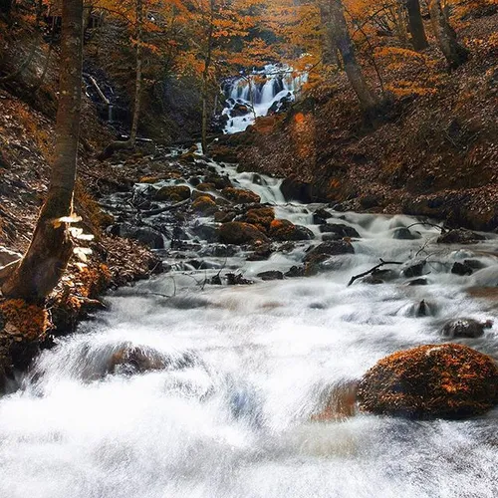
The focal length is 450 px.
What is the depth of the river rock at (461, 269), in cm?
745.1
